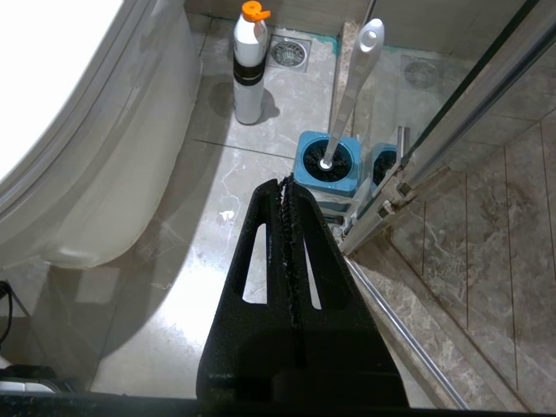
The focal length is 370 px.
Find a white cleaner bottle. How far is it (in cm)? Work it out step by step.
Pixel: (251, 31)
Edge pixels: (233, 61), (265, 64)
Size in pixels = √((265 - 233)² + (64 - 61)²) = 32 px
Physical size ≈ 5.7 cm
Depth = focal length · physical size / size in pixels = 370 · 5.7 / 32 = 65.9 cm
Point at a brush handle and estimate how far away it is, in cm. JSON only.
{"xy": [368, 44], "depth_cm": 36.0}
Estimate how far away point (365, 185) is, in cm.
54.9
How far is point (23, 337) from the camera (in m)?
0.668
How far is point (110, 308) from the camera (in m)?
0.683
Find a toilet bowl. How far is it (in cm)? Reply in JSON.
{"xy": [30, 107], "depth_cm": 31.6}
